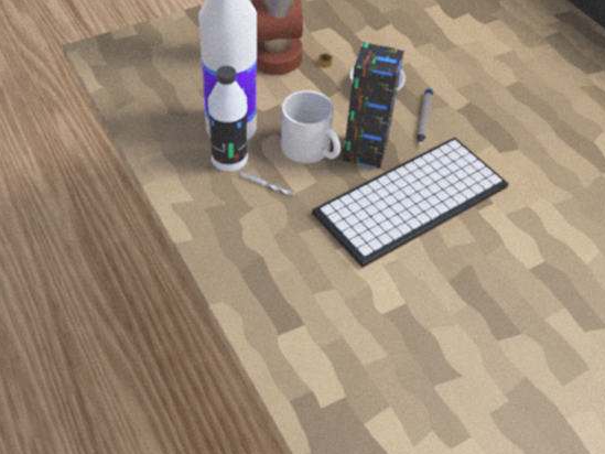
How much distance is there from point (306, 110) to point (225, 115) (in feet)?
0.608

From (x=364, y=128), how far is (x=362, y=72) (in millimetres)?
111

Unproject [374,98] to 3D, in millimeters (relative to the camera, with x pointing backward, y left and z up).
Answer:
(-1214, -110, 197)

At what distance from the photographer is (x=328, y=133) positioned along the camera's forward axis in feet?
4.163

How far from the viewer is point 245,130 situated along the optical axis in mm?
1261

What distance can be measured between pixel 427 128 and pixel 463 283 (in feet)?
1.061

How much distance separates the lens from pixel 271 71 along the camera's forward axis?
145.7 centimetres

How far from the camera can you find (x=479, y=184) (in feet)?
4.233

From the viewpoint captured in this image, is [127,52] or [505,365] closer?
[505,365]

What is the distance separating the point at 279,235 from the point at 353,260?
0.399 ft

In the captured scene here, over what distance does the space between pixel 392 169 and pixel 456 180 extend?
0.341 ft

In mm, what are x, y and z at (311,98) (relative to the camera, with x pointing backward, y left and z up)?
(-1322, -15, 216)

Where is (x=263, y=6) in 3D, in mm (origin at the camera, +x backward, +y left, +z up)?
(-1384, 68, 390)

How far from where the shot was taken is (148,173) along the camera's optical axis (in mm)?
1294

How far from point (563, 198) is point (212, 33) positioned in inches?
24.49

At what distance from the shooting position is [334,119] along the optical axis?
139.8 centimetres

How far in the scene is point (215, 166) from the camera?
131.1 cm

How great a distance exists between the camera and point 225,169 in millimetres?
1303

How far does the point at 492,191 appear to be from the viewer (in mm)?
1284
